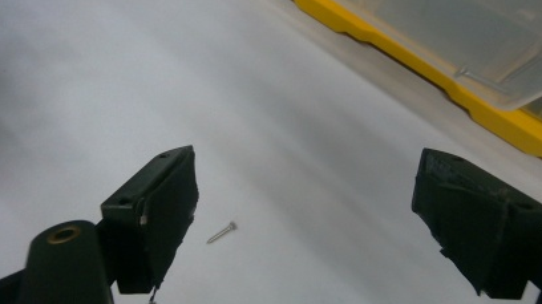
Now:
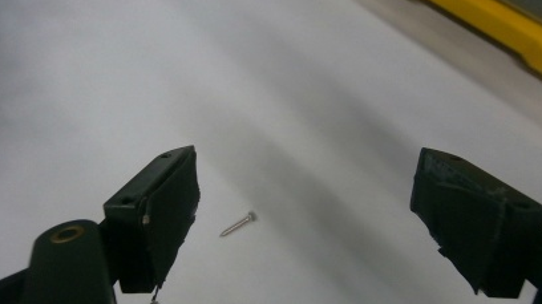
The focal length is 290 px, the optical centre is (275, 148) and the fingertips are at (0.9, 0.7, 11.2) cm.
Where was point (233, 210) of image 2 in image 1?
[217, 220]
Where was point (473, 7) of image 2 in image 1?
[407, 54]
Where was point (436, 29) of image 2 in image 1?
[382, 68]
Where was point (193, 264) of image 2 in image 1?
[183, 269]
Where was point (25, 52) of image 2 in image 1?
[38, 91]
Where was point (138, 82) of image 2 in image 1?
[138, 115]
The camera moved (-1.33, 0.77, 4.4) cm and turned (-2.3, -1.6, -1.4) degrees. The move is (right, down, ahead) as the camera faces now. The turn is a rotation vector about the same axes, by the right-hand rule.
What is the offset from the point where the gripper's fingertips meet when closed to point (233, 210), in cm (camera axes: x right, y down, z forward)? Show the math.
Match in image 1: (217, 220)
Lens distortion: small
Corrected for the turn = (217, 220) rotated by (2.3, 1.6, 1.4) degrees = (224, 206)
Disparity in x = 224 - 233 = -9 px, too small to triangulate
Depth ≈ 19.0 cm
Right of the camera = (x - centre x) * depth / focal length = (233 - 275) * 19.0 / 290 = -2.8 cm
Down from the camera = (y - centre y) * depth / focal length = (210 - 148) * 19.0 / 290 = 4.1 cm
Offset = (right, down, depth) - fingertips = (-2.8, 4.1, 19.0) - (0.9, 0.7, 11.2) = (-3.7, 3.4, 7.8) cm
Would the fingertips close on that exact spot? no
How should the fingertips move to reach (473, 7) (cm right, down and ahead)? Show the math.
Match in image 1: (407, 54)
Lens distortion: small
Corrected for the turn = (407, 54) rotated by (2.3, 1.6, 1.4) degrees = (421, 43)
Disparity in x = 421 - 473 = -52 px
Pixels from centre = 421 - 275 = 146 px
Depth = (focal length * move right - pixels from centre * move ahead) / disparity = (290 * (-1.33) - 146 * 4.4) / (-52) = (-385.7 - 642.4) / (-52) = -1028.1 / (-52) = 19.8 cm
Right of the camera ≈ 13.7 cm
Down from the camera ≈ -9.7 cm
Offset = (right, down, depth) - fingertips = (13.7, -9.7, 19.8) - (0.9, 0.7, 11.2) = (12.8, -10.4, 8.6) cm
Would the fingertips close on that exact spot? no
